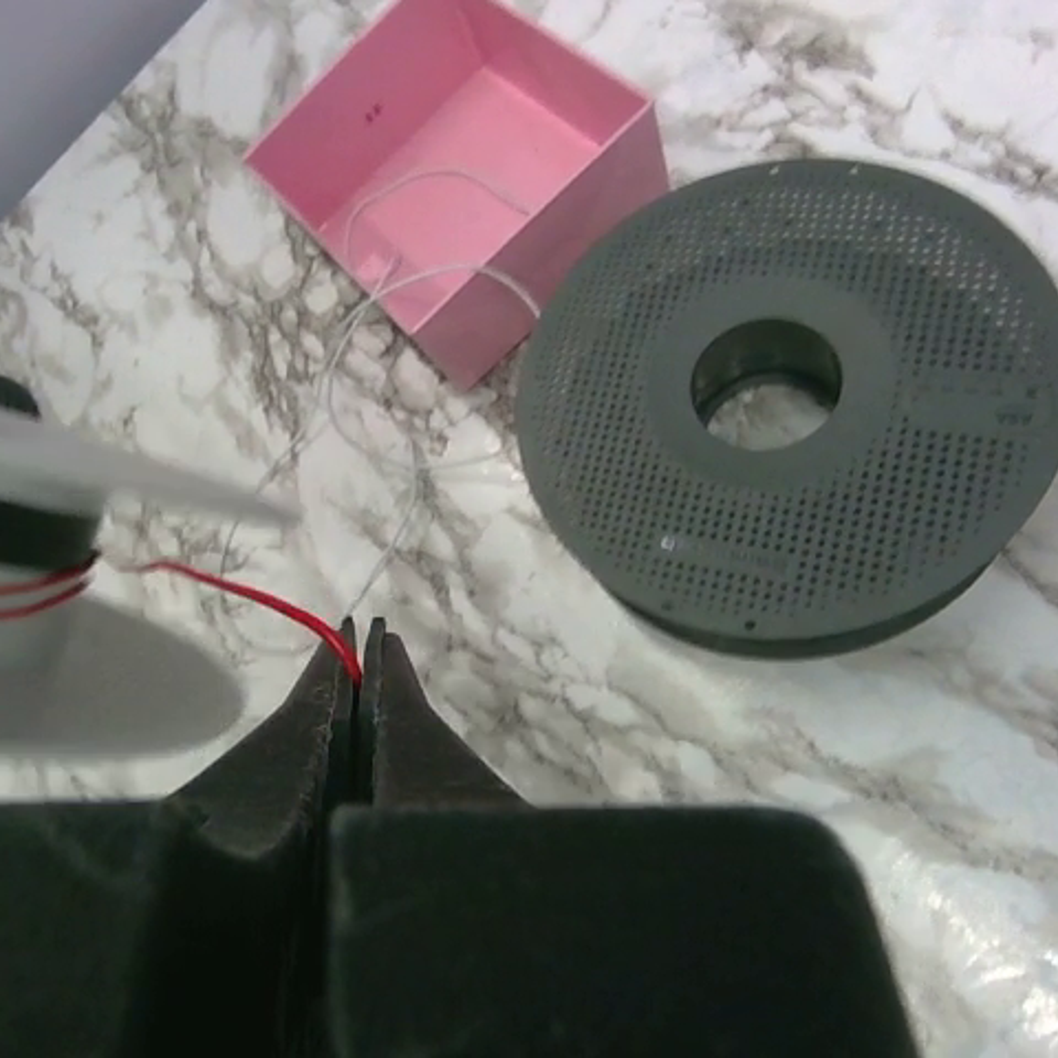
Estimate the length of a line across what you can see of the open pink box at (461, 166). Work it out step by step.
Real size: about 17.1 cm
Opposite edges: (353, 279), (575, 49)
Apparent size = sqrt((575 - 353)^2 + (279 - 49)^2) = 320 px
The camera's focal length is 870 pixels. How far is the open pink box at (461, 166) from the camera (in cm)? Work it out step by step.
Distance = focal length * real size / apparent size = 870 * 17.1 / 320 = 46.5 cm
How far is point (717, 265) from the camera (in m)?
0.354
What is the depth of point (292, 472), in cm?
49.6
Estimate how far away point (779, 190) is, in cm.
35.2
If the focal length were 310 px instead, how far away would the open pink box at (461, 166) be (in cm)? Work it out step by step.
Distance = focal length * real size / apparent size = 310 * 17.1 / 320 = 16.6 cm
